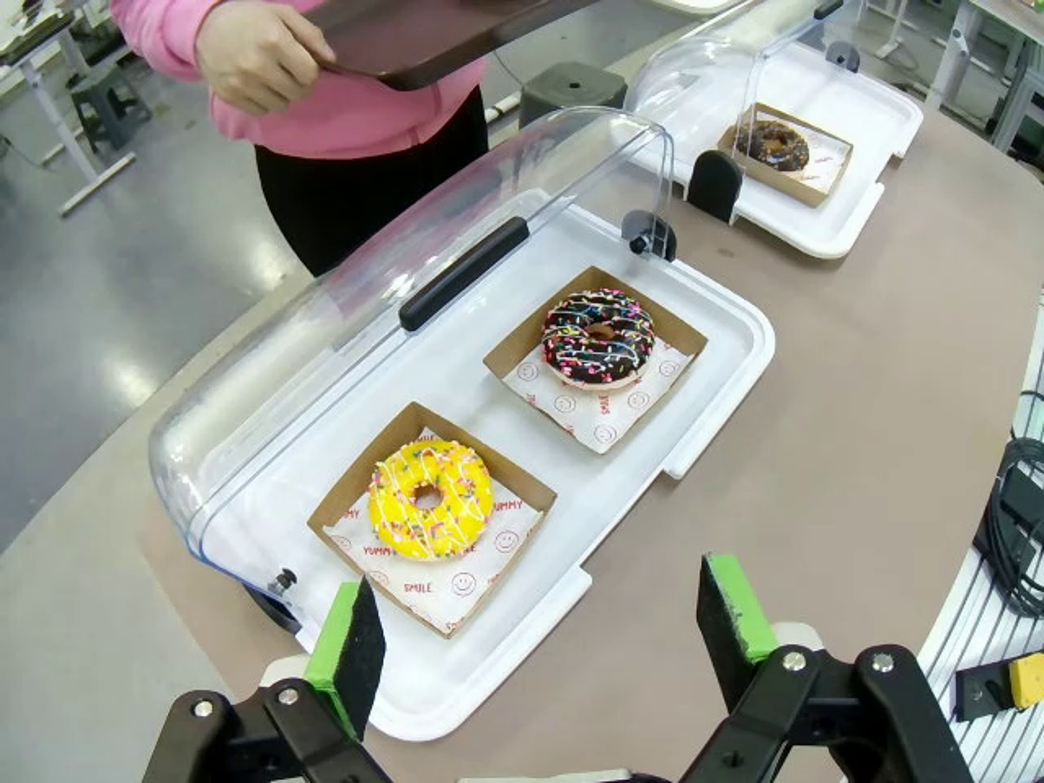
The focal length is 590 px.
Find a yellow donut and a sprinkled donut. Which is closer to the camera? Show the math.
Yellow donut: pixel (444, 472), depth: about 42.8 cm
Sprinkled donut: pixel (599, 335), depth: about 49.1 cm
Depths: 42.8 < 49.1
Closer to the camera: yellow donut
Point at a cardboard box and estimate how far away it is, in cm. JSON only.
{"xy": [813, 183], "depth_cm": 59.6}
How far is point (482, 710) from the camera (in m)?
0.38
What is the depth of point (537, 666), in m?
0.39
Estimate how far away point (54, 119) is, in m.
1.94
